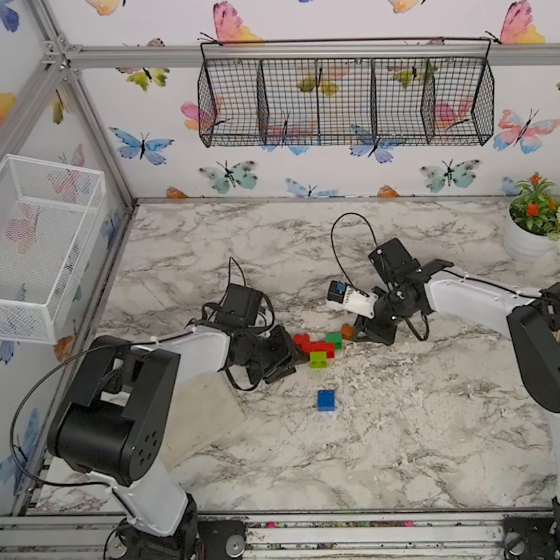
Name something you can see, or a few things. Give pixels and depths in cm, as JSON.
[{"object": "blue lego brick", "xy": [327, 399], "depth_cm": 89.0}, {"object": "potted flower plant", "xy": [535, 222], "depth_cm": 100.7}, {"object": "black wire basket", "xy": [282, 90], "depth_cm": 99.2}, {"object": "white mesh basket", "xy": [23, 250], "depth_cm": 88.5}, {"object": "aluminium front rail", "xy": [4, 548], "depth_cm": 76.4}]
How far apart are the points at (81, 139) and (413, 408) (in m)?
0.904
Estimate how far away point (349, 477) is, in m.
0.826
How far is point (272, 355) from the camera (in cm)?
84.2
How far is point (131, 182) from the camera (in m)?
1.227
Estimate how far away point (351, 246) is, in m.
1.144
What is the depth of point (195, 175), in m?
1.220
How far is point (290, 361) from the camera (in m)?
0.856
